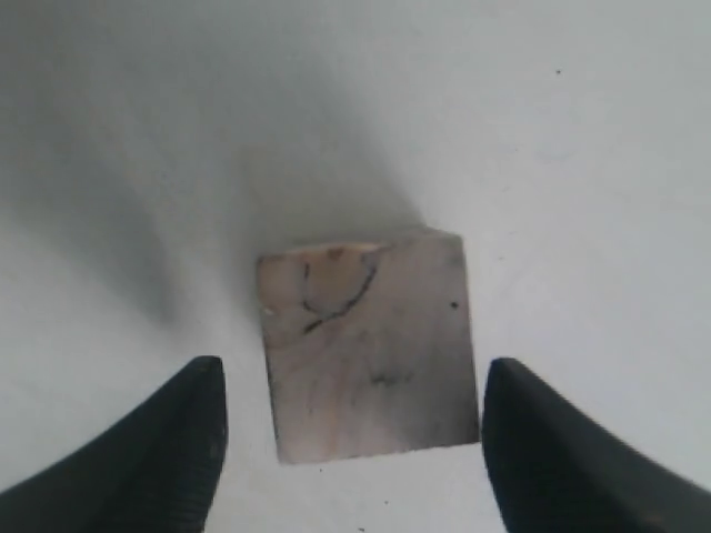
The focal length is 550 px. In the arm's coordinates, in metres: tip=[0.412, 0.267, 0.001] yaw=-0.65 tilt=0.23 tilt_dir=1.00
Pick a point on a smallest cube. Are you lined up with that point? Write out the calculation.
Smallest cube: pixel (369, 355)
Going straight down, the gripper lands at: (351, 390)
Offset right in the image ~ 0.003 m
Offset up in the image ~ 0.013 m
Image right, in the arm's axes = (cos(yaw), sin(yaw)) = (cos(-0.65), sin(-0.65)) = (0.796, -0.605)
Image up, in the arm's axes = (-sin(yaw), cos(yaw)) = (0.605, 0.796)
Move = offset right * image right + offset up * image up = 0.003 * (0.796, -0.605) + 0.013 * (0.605, 0.796) = (0.010, 0.009) m
Target = tip + move = (0.412, 0.267) + (0.010, 0.009) = (0.422, 0.276) m
Length of the move = sqrt(0.010**2 + 0.009**2) = 0.013 m
Lined up (within 0.02 m)? 0.013 < 0.02, so yes
